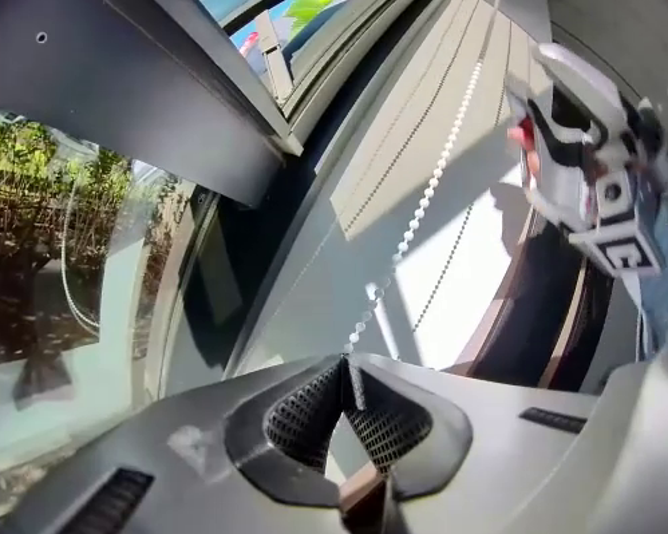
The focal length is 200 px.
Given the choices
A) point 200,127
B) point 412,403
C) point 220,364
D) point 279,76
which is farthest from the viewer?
point 220,364

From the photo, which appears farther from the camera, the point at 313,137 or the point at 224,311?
the point at 224,311

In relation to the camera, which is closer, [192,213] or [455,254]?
[455,254]

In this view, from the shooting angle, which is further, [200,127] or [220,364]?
[220,364]

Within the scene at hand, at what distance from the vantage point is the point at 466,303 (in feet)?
0.682

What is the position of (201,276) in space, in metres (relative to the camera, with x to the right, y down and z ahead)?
(-0.185, 0.015, 0.254)

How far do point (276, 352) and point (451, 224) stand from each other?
277 millimetres

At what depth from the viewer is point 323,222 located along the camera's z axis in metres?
0.244

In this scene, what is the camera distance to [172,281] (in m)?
0.273

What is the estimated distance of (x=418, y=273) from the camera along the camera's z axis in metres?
0.220

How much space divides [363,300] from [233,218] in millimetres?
191

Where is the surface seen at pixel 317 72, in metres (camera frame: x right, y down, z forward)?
(-0.019, -0.212, 0.167)

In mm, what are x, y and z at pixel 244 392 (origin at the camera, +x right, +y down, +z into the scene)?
(-33, 47, 65)

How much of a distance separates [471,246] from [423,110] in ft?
0.622

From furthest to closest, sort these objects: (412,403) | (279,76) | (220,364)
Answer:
(220,364) → (279,76) → (412,403)

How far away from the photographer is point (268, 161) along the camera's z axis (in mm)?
190

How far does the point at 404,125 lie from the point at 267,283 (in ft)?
0.880

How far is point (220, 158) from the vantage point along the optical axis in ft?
0.458

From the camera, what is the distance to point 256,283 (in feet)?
0.762

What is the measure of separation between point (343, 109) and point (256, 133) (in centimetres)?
11.6

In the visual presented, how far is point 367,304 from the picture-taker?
0.769ft

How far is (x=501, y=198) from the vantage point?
0.636 ft

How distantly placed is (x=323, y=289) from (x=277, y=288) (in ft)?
0.203
